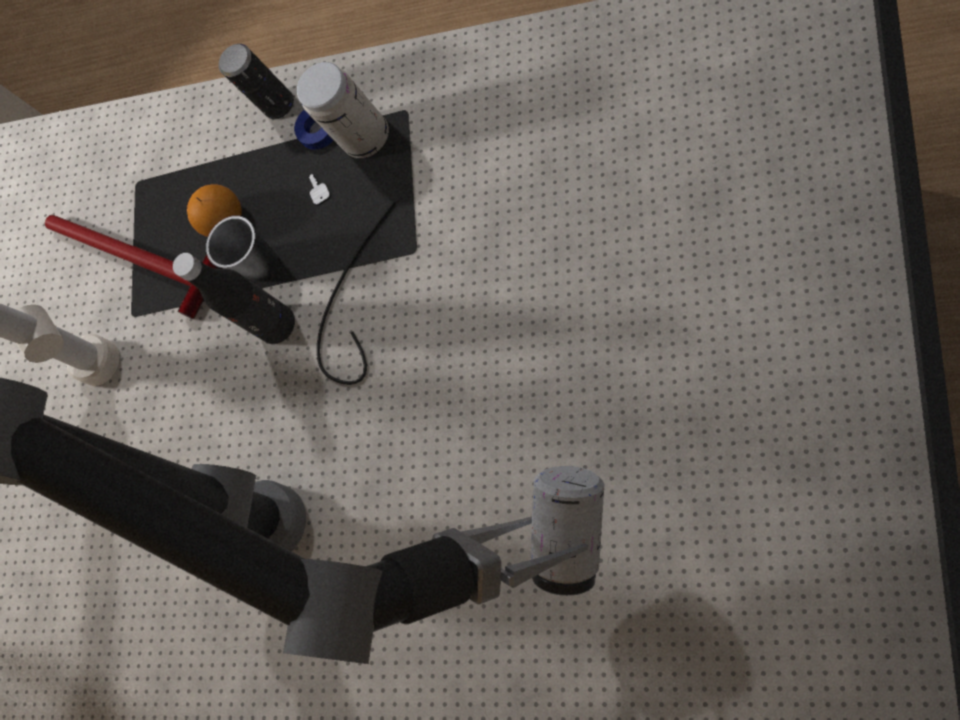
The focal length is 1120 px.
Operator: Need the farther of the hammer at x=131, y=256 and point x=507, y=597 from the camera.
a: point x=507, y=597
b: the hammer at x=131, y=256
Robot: b: the hammer at x=131, y=256
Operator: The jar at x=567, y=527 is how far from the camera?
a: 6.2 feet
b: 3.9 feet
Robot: b: 3.9 feet
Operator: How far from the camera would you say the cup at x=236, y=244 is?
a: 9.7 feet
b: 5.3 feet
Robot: b: 5.3 feet
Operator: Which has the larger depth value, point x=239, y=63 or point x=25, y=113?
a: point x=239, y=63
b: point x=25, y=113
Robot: b: point x=25, y=113
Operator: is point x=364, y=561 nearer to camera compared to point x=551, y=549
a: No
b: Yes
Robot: a: No
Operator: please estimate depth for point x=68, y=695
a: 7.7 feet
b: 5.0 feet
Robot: b: 5.0 feet
